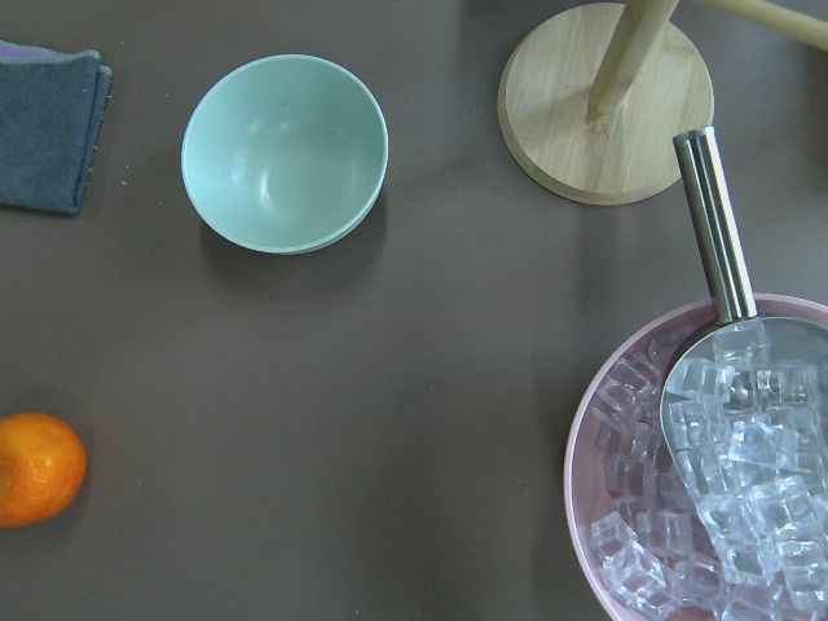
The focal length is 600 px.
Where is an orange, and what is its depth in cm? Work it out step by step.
Location: (42, 449)
Edges: (43, 414), (43, 519)
Span in the image = 519 - 414 = 105 px
True span ~ 6.6 cm
Distance from the camera = focal length * true span / span in the image = 600 * 6.6 / 105 = 37.7 cm
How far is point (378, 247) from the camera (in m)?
0.428
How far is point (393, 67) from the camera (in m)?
0.450
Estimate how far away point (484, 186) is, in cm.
43.0
